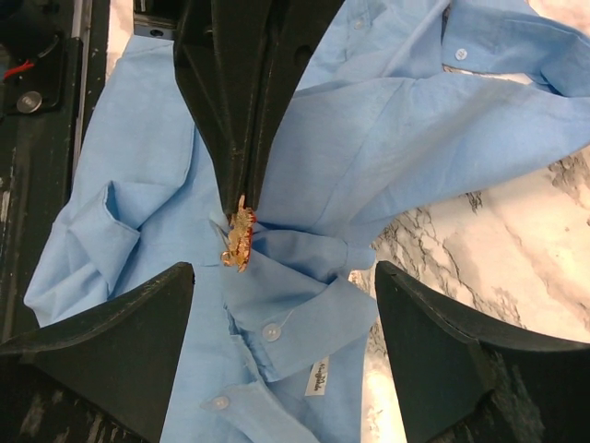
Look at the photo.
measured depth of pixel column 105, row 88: 16.7 inches
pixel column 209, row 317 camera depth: 12.6 inches
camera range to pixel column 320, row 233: 9.4 inches
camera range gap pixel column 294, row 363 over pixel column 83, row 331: 6.1 inches
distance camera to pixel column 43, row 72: 17.1 inches
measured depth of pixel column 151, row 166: 14.7 inches
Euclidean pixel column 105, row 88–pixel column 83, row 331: 16.8 inches
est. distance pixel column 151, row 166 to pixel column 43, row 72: 8.3 inches
